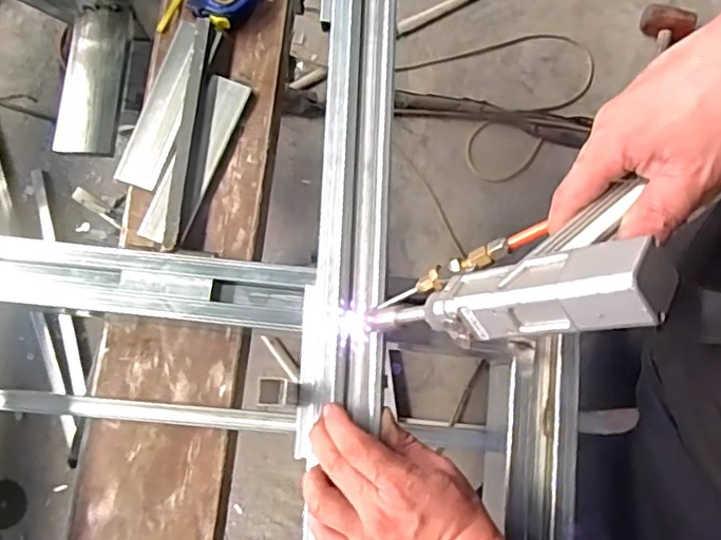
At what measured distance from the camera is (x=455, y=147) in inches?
53.64

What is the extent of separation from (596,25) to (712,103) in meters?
1.244

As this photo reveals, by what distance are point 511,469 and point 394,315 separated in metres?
0.191

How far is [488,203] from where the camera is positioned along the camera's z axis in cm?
132.7

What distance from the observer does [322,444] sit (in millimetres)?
465

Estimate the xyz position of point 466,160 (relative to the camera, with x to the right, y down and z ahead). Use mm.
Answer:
(227, -235, 1337)

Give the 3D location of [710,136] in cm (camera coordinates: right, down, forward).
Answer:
(18.0, -6.9, 32.0)

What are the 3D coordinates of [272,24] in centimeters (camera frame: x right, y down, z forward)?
(-10.1, -28.2, 70.9)

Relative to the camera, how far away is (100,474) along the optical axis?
62.2cm

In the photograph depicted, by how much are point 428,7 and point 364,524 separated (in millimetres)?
1269

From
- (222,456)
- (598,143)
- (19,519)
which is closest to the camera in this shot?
(598,143)

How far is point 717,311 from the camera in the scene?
0.345 meters

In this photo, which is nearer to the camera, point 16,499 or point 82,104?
point 82,104

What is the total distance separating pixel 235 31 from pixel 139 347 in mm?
369

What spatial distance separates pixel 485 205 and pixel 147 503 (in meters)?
0.933

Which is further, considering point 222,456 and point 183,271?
point 222,456

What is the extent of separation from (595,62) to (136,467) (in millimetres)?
1255

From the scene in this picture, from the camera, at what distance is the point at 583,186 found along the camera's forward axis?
1.209 ft

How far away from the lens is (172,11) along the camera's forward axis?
0.709m

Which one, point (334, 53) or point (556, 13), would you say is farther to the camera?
point (556, 13)

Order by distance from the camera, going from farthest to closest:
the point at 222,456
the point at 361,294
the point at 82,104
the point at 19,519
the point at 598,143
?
the point at 19,519 → the point at 82,104 → the point at 222,456 → the point at 361,294 → the point at 598,143

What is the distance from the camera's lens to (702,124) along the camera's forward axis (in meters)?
0.321

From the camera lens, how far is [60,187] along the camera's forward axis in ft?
4.519
